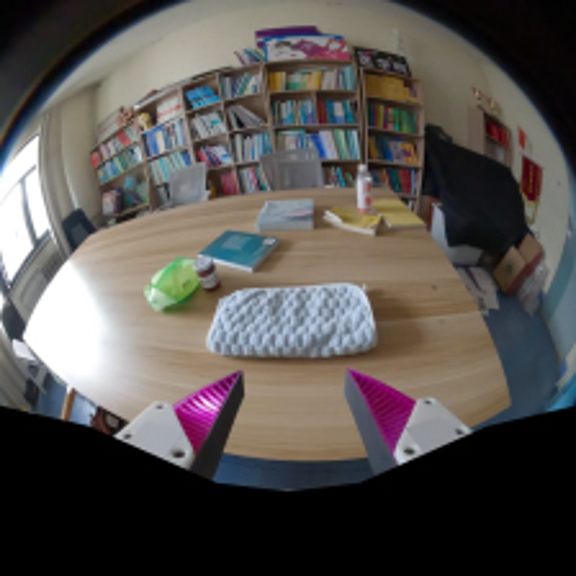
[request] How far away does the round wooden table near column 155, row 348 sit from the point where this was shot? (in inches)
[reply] 19.0
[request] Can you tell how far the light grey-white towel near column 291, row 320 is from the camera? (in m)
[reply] 0.465
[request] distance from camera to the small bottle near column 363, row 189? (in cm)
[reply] 77.2
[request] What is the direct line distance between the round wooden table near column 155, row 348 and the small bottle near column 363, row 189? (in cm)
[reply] 87.0
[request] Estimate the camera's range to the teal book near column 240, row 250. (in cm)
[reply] 71.6
